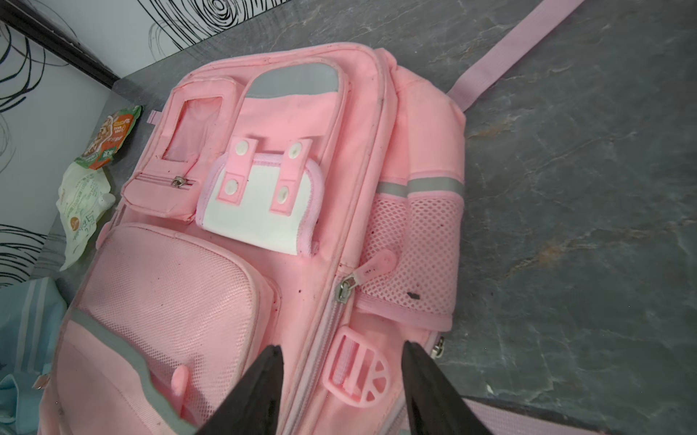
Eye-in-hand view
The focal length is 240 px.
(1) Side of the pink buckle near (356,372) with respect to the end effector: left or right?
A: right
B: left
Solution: A
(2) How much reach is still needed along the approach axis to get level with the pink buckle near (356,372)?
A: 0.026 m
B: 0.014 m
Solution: A
